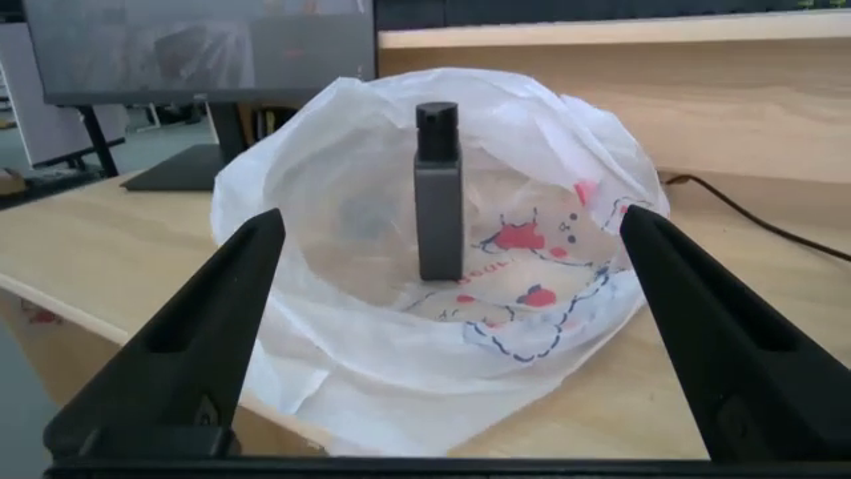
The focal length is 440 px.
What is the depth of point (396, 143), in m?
0.380
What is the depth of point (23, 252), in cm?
45.1
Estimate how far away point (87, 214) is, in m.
0.532
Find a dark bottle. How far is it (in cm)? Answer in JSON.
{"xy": [439, 178], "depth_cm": 32.1}
